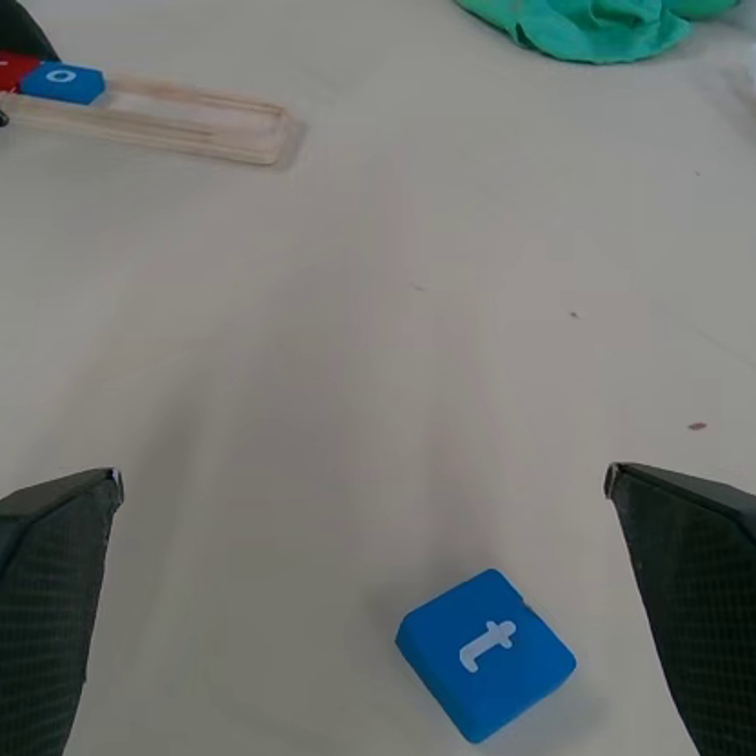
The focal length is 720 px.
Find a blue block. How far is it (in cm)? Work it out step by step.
Pixel: (475, 644)
Endpoints: (443, 595), (528, 708)
Size in pixels = √((528 - 443)² + (708 - 595)²) = 141 px
Physical size ≈ 3.3 cm
Distance = focal length × physical size / size in pixels = 720 × 3.3 / 141 = 16.9 cm
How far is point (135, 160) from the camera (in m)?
0.341
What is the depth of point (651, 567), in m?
0.092
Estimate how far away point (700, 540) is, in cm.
7.9
